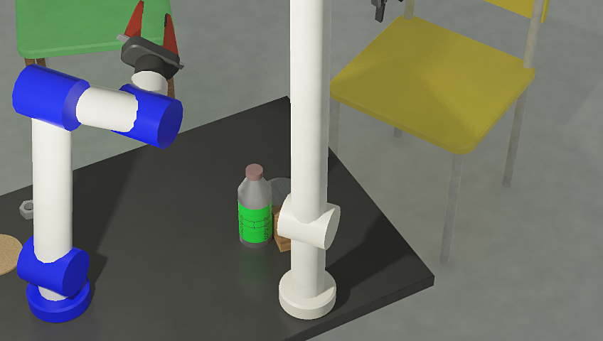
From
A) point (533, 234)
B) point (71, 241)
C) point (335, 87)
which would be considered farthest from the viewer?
point (533, 234)

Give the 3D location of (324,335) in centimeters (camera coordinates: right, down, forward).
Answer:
(6.1, 44.0, 323.6)

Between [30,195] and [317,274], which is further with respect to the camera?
[30,195]

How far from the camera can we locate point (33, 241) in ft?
6.689

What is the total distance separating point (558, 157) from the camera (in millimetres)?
3737

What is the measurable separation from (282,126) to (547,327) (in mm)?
1189

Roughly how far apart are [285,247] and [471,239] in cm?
139.3

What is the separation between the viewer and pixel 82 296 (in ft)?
6.822

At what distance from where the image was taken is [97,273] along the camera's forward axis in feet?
7.092

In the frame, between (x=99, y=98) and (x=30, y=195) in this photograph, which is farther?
(x=30, y=195)

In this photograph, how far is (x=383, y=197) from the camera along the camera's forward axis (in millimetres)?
3607

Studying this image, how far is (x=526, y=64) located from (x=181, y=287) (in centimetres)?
151.4

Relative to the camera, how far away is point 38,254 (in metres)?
2.014

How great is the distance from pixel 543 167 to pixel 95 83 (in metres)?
1.458

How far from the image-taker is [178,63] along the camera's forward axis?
2.030m

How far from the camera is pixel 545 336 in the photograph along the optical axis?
324.1 cm

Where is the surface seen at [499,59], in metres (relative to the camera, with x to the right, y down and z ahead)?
(0.545, -0.306, 3.348)

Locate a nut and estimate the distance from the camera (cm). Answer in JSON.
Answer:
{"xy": [26, 207], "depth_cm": 226.7}
